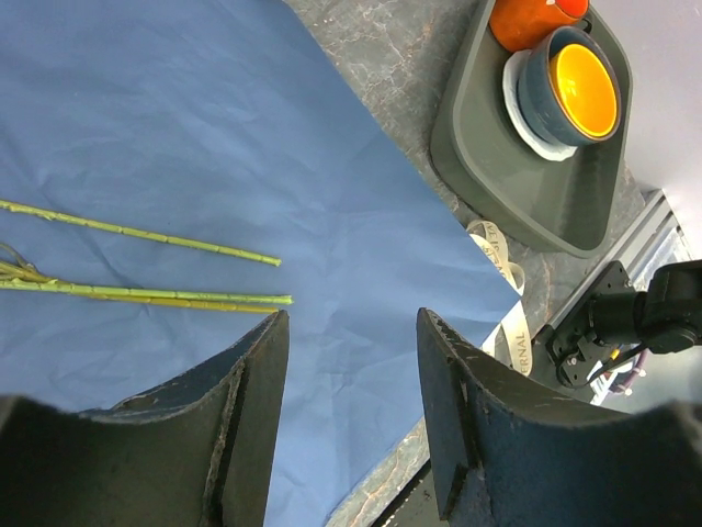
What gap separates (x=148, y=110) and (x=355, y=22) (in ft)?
0.781

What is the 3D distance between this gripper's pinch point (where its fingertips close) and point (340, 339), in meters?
0.231

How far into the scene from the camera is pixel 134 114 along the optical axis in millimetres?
322

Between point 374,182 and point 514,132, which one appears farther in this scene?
point 514,132

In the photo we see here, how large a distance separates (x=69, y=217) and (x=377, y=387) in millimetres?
268

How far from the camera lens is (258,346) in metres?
0.106

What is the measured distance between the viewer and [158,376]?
0.994ft

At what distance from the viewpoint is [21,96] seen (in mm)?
288

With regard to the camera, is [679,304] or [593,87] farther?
[593,87]

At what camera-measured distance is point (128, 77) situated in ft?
1.061

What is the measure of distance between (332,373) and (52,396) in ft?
0.653

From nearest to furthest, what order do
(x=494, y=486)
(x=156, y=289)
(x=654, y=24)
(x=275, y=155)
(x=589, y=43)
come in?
(x=494, y=486)
(x=156, y=289)
(x=275, y=155)
(x=589, y=43)
(x=654, y=24)

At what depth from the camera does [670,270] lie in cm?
45.9

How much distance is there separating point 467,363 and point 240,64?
36.1 cm

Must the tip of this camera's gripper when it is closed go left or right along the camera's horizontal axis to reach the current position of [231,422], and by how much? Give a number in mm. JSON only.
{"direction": "left", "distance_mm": 22}

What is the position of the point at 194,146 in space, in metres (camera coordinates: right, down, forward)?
(-0.130, -0.095, 0.341)

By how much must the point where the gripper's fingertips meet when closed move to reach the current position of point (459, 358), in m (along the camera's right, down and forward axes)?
(0.025, 0.003, -0.052)

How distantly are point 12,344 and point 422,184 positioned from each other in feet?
1.150

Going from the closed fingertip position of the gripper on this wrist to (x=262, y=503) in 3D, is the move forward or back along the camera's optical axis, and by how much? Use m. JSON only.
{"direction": "back", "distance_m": 0.043}

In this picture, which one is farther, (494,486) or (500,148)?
(500,148)

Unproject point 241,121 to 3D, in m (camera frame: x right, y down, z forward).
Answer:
(-0.098, -0.122, 0.364)

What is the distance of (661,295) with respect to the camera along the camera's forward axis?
0.451m

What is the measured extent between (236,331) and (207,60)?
0.225m

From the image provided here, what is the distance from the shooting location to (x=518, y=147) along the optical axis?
53.3cm

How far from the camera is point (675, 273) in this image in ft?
1.488

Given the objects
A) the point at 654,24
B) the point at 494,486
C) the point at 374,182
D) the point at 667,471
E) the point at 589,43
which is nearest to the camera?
the point at 667,471

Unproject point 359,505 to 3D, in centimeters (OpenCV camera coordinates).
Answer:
(0.2, 20.4, 36.3)
